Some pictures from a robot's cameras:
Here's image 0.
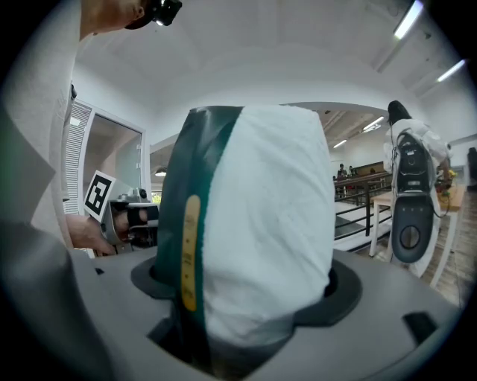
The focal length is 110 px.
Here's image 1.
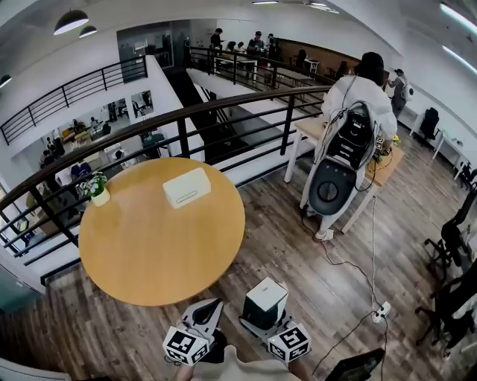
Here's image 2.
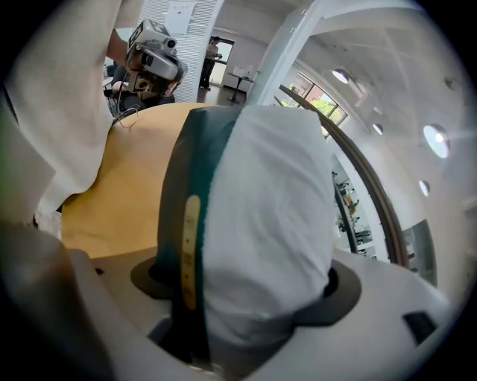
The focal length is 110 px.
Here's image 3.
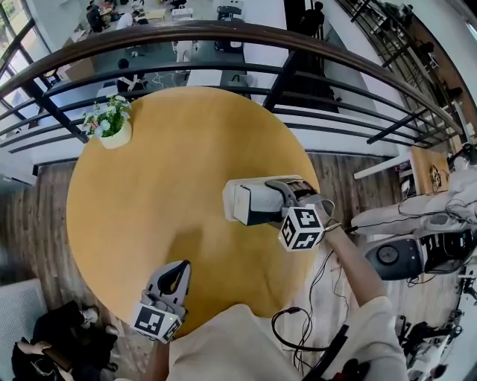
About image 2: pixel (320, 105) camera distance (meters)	3.43
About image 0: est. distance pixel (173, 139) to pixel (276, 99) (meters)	1.51
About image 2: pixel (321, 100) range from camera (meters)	3.30
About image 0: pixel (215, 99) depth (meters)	1.28
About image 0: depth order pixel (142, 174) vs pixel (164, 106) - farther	pixel (164, 106)
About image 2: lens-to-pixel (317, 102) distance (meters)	3.39
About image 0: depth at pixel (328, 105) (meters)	1.02
